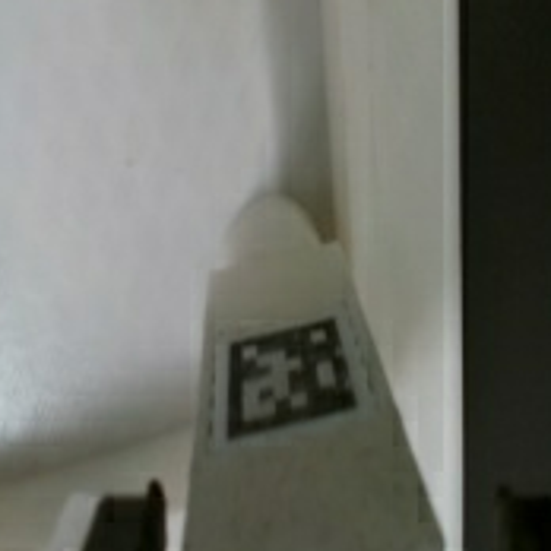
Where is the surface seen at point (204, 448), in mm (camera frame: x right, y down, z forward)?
(-11, 15, 78)

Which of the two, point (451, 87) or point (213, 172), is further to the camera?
point (213, 172)

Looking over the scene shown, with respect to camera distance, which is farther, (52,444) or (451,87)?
(52,444)

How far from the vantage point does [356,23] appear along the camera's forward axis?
10.9 cm

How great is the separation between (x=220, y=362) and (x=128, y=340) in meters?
0.058

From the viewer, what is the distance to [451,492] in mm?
133

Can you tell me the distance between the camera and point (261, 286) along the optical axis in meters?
0.106

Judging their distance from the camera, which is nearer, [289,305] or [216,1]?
[289,305]

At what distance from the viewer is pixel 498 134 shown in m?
0.146

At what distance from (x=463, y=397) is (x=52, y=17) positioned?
135mm

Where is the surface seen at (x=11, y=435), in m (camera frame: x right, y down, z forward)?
(-0.073, 0.025, 0.142)

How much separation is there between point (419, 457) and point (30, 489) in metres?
0.105

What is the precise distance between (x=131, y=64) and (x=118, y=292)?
0.035 meters

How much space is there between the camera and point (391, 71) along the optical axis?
0.366ft

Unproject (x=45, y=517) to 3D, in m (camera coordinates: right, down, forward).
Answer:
(-0.058, 0.035, 0.131)

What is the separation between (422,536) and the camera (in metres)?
0.061

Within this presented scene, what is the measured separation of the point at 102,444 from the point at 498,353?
0.400 ft

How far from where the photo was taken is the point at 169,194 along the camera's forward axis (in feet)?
0.448

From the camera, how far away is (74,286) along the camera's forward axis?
0.452 feet

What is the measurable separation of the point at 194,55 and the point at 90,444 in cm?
6.8

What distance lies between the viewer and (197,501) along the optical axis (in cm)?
7.2
